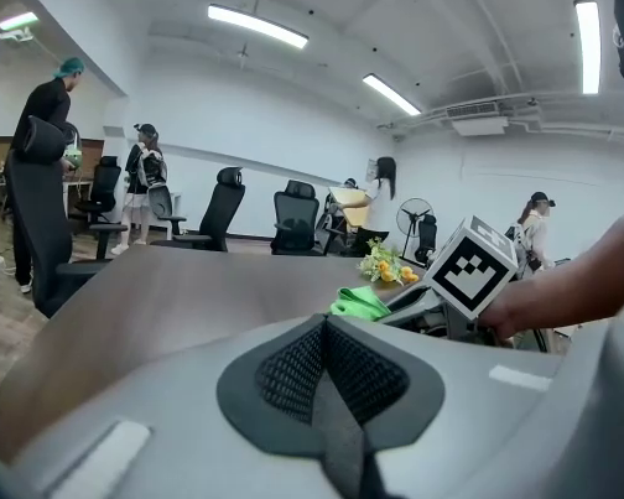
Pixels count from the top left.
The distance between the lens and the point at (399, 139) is 406.2 cm.
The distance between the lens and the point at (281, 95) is 269.1 cm.
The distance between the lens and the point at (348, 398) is 8.6 cm.
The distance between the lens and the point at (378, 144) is 388.8 cm.
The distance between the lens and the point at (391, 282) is 63.1 cm.
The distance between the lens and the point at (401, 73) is 204.6 cm.
